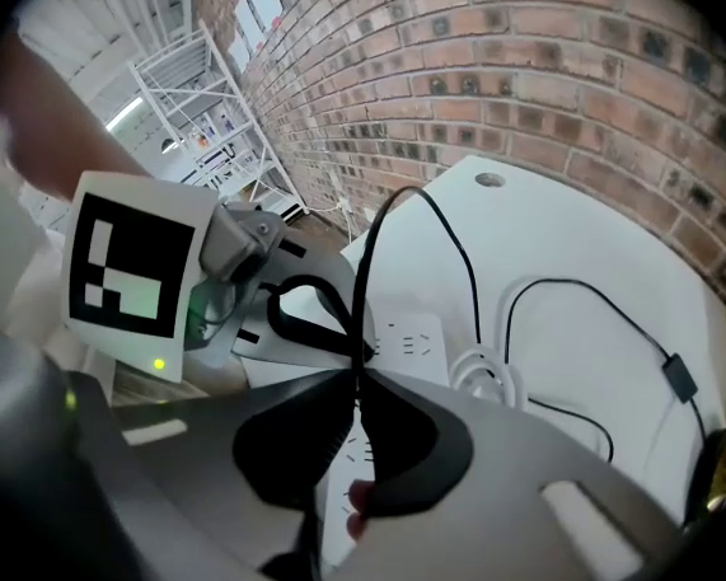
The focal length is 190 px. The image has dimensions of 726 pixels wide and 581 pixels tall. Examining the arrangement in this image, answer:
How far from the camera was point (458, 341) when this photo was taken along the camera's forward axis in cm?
17.6

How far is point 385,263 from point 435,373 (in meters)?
0.152

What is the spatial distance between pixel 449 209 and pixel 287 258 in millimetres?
270

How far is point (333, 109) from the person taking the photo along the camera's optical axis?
0.539m

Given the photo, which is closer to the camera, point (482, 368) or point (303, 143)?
point (482, 368)

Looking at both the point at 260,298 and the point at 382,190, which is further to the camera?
the point at 382,190

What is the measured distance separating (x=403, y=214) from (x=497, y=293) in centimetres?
18.8

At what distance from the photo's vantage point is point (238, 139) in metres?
1.883

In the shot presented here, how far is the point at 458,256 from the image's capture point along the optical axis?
0.226 metres

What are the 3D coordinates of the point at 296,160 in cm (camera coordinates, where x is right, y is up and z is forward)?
(-48.5, 93.7, 117.2)

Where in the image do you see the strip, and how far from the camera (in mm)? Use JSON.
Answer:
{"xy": [408, 332], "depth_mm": 167}

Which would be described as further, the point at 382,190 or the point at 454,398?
the point at 382,190

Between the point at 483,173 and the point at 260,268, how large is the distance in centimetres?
42.0

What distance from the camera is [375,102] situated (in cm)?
40.7

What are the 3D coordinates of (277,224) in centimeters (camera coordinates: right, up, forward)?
(-4.8, 3.7, 9.8)

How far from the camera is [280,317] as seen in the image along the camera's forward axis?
0.122 meters

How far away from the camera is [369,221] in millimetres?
1019

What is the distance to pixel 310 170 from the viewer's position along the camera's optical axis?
43.95 inches
